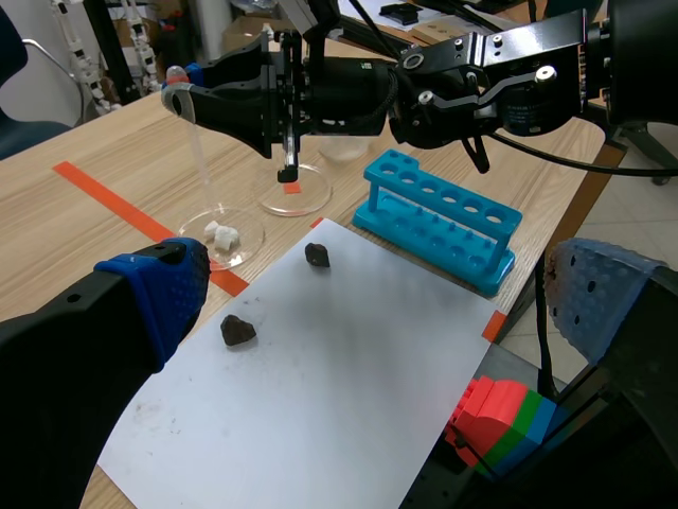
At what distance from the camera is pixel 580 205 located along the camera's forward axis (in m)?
0.847

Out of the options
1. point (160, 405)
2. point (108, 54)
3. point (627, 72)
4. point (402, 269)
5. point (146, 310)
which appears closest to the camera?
point (146, 310)

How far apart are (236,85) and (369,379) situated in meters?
0.242

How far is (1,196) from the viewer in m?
0.473

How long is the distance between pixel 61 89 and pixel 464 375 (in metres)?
2.066

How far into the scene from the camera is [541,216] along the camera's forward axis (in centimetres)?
47.7

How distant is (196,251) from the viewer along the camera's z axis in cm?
10.6

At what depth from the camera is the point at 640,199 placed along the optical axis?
1.597 meters

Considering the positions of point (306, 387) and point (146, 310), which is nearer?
point (146, 310)

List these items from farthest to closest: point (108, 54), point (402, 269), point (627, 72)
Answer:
point (108, 54) → point (402, 269) → point (627, 72)

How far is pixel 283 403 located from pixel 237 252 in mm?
168

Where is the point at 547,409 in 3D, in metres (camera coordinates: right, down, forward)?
(0.193, 0.139, 0.390)

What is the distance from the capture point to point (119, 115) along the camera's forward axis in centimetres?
59.9

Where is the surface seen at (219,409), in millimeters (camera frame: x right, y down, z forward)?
(-93, 113, 316)

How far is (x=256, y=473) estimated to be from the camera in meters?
0.287

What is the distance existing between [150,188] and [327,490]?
1.271 ft

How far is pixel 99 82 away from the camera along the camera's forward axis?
5.697ft

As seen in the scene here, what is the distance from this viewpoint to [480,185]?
0.513 metres

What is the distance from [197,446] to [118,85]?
1837 mm

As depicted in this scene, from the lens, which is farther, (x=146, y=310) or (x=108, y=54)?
(x=108, y=54)

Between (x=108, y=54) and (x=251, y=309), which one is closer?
(x=251, y=309)

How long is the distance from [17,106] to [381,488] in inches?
76.75

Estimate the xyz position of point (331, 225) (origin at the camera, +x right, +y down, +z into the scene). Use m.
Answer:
(-0.013, -0.040, 0.456)
